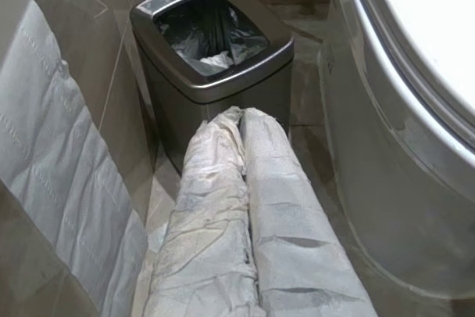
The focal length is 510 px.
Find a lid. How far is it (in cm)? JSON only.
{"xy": [204, 86], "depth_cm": 63.9}
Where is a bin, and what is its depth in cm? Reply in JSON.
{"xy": [214, 41], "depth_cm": 80.1}
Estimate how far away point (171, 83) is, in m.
0.686
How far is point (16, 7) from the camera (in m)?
0.257
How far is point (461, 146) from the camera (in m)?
0.398
